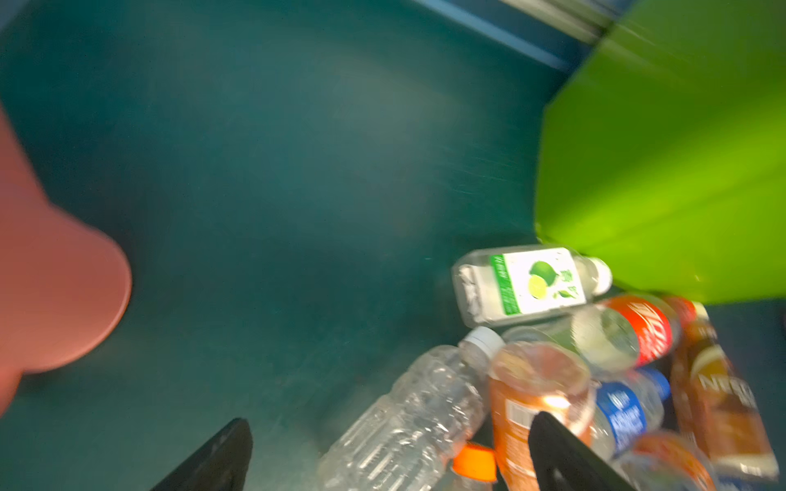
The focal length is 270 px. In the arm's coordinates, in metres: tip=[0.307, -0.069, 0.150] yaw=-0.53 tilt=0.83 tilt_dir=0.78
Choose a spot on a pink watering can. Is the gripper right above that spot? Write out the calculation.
Pink watering can: pixel (64, 266)
Spot straight below the gripper: (339, 394)
Offset right in the image ≈ -0.158 m
Offset up in the image ≈ 0.068 m
Image right, in the arm's axes = (cos(yaw), sin(yaw)) = (cos(-0.53), sin(-0.53)) = (0.863, -0.506)
Image up, in the arm's axes = (-sin(yaw), cos(yaw)) = (0.506, 0.863)
Move = offset right · image right + offset up · image up = -0.158 · (0.863, -0.506) + 0.068 · (0.506, 0.863) = (-0.102, 0.139) m
Goal = tip + move = (0.307, -0.069) + (-0.102, 0.139) = (0.205, 0.070) m
Distance to move = √((-0.102)² + 0.139²) = 0.172 m
Lined up (within 0.02 m)? 0.172 ≥ 0.02, so no
